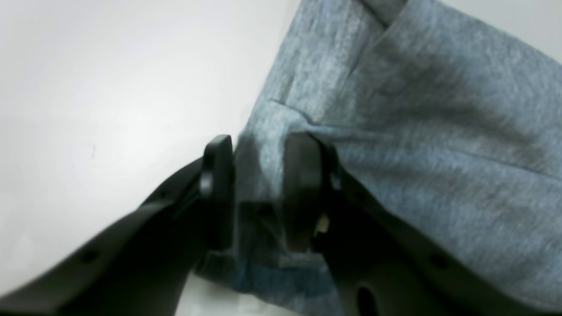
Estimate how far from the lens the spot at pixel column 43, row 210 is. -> 127 mm
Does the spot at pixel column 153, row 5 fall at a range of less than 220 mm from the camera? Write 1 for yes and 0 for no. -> 1
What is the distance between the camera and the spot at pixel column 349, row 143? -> 130 mm
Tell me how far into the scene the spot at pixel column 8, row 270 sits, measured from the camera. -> 127 mm
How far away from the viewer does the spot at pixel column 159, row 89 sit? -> 130 mm
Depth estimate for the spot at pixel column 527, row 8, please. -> 141 mm
